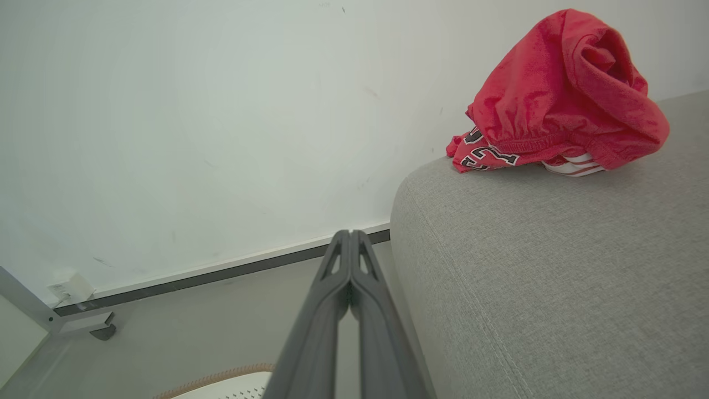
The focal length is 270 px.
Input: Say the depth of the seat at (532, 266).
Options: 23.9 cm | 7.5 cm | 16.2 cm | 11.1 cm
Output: 23.9 cm
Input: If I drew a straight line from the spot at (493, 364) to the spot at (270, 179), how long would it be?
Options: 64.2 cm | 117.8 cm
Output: 64.2 cm
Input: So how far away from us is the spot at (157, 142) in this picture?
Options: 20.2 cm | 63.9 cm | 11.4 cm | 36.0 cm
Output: 63.9 cm
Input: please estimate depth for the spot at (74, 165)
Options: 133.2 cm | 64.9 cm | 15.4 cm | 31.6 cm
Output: 64.9 cm
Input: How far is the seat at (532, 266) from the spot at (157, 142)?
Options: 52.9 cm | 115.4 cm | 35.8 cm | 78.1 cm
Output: 78.1 cm
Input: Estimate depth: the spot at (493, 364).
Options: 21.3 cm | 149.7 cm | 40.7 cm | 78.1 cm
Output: 21.3 cm
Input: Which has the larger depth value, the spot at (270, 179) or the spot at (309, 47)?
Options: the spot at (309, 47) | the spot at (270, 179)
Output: the spot at (270, 179)
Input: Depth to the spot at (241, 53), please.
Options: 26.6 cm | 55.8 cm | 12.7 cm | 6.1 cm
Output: 55.8 cm
